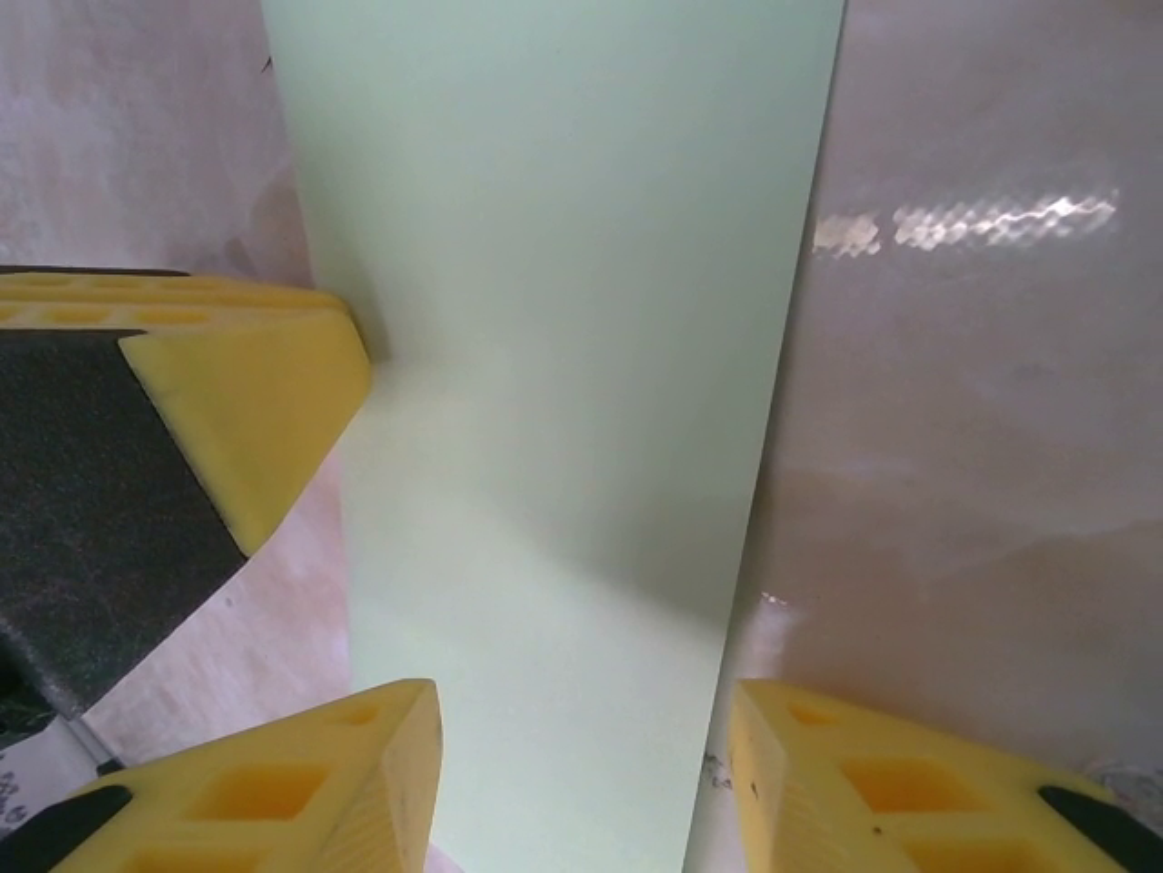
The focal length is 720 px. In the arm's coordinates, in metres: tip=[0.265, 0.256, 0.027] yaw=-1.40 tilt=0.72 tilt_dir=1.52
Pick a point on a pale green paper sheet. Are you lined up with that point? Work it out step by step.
Pale green paper sheet: at (555, 190)
Spot straight below the gripper: (661, 656)
Error right in the picture ≈ -0.017 m
Error up in the picture ≈ 0.066 m
Picture right, in the arm's axes = (cos(yaw), sin(yaw)) = (cos(-1.40), sin(-1.40)) = (0.170, -0.985)
Picture up, in the arm's axes = (-sin(yaw), cos(yaw)) = (0.985, 0.170)
Move = error right × picture right + error up × picture up = -0.017 × (0.170, -0.985) + 0.066 × (0.985, 0.170) = (0.062, 0.028) m
Goal = tip + move = (0.265, 0.256) + (0.062, 0.028) = (0.327, 0.284) m
Length of the move = √(0.062² + 0.028²) = 0.068 m
Lined up (within 0.02 m)? 0.068 ≥ 0.02, so no
